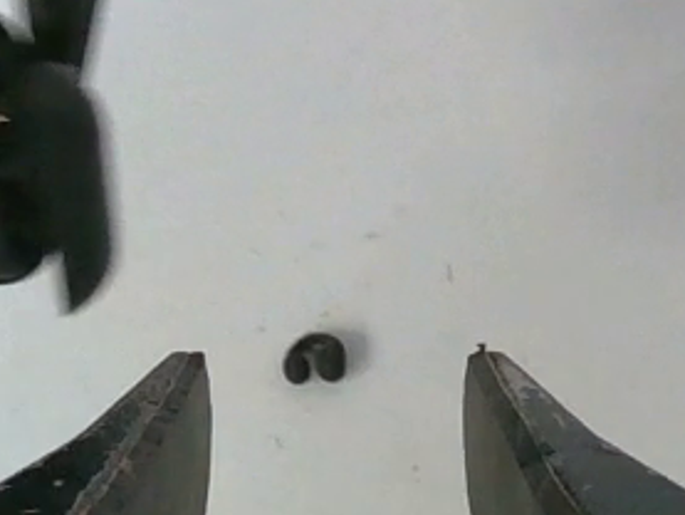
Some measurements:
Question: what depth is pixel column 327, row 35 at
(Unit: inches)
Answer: 19.5 inches

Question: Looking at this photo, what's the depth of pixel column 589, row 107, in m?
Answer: 0.479 metres

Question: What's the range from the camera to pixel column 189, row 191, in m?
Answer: 0.477 metres

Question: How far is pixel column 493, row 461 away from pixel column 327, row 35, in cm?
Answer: 39.8 centimetres

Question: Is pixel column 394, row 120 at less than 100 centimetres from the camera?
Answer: yes

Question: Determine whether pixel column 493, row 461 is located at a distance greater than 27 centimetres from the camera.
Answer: no

